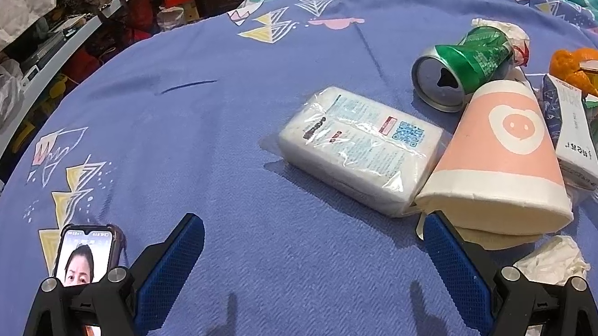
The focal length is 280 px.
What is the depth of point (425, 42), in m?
0.33
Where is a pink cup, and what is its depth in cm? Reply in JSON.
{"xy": [500, 155], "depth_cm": 12.3}
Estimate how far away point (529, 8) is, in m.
0.39
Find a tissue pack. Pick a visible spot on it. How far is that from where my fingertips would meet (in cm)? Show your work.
Where the fingertips would meet: pixel (314, 214), depth ≈ 13.1 cm
Tissue pack: pixel (359, 150), depth ≈ 16.4 cm
Forward = object depth - fingertip depth = 16.4 - 13.1 = 3.3 cm
Right of the fingertips ≈ 2.6 cm
Down from the fingertips ≈ -3.0 cm
Total distance = √(forward² + right² + down²) = √(3.3² + 2.6² + (-3.0)²) = 5.2 cm
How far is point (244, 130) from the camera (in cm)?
23.8
